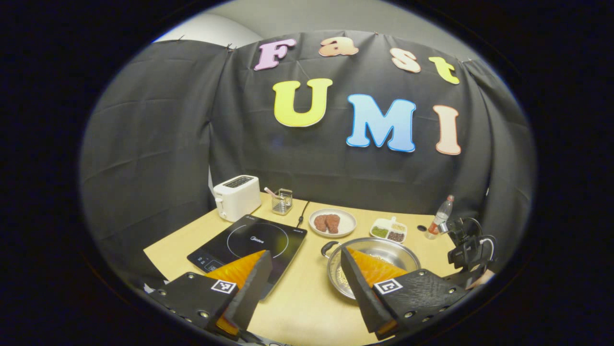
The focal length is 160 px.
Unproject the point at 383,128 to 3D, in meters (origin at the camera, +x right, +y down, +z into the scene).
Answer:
(0.396, -0.287, 0.675)

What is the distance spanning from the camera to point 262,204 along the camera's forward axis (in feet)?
2.69

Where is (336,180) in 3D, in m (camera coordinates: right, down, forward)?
(0.169, 0.017, 0.834)

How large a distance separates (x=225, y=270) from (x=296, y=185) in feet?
2.70

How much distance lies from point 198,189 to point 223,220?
48.0 cm

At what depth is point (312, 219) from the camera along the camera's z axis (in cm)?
67.8

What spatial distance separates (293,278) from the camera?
355 mm

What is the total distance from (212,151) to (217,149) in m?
0.05

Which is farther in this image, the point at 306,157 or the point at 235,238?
the point at 306,157

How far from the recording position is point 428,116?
1.847 ft

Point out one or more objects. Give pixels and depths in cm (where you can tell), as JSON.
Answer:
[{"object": "small wire holder", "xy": [282, 201]}, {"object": "toaster", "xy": [237, 197], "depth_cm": 60.6}, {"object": "counter", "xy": [297, 308]}, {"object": "bottle", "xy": [441, 217]}, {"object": "cooktop", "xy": [249, 242], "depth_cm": 44.5}, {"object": "divided dish", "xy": [389, 230], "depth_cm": 55.7}]

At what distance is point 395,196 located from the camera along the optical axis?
2.469 ft

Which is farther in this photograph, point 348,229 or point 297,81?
point 297,81

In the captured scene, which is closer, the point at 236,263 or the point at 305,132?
the point at 236,263

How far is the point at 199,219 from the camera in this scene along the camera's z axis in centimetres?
59.8

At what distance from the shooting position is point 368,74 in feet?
1.95

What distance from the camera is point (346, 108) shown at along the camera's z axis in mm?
703

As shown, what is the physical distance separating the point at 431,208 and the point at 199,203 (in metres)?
1.55
